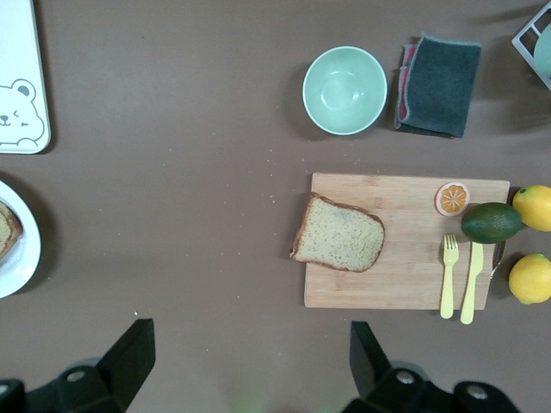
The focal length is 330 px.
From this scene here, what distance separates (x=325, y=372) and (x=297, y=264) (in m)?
0.231

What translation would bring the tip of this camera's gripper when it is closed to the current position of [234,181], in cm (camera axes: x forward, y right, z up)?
(38.5, -6.0, 10.4)

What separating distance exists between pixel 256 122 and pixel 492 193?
1.337ft

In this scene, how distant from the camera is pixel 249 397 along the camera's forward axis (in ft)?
2.114

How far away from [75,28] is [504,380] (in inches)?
38.49

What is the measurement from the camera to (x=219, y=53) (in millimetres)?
503

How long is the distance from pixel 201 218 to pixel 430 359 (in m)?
0.508

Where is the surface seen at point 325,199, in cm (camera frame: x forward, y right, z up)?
(53.3, 7.5, 1.4)

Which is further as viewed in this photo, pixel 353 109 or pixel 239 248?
pixel 239 248

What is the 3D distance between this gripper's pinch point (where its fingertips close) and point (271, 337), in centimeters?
48.7

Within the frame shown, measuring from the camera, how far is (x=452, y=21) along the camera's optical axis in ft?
1.640

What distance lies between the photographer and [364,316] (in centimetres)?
61.1

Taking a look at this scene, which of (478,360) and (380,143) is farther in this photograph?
(478,360)

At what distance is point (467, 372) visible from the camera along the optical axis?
645mm

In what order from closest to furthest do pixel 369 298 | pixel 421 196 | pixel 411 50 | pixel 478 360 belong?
1. pixel 411 50
2. pixel 421 196
3. pixel 369 298
4. pixel 478 360

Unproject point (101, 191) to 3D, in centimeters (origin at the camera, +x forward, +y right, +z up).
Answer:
(54.6, -29.1, 2.7)

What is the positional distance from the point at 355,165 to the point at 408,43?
0.201 metres

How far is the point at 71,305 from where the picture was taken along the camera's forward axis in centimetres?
59.1

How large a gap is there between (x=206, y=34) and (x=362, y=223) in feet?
1.234

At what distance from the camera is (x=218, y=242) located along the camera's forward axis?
1.876 ft

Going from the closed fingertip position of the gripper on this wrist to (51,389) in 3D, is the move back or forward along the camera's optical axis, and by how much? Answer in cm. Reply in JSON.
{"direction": "back", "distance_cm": 6.3}

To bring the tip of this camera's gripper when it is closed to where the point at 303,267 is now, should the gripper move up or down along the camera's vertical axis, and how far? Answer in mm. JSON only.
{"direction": "down", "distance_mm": 45}

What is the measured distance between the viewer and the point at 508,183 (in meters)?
0.546

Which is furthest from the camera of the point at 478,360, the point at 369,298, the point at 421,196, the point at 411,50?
the point at 478,360

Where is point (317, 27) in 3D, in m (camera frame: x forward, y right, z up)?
(0.498, 0.059, 0.271)

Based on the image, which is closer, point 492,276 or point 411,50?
point 411,50

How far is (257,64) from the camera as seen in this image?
508 mm
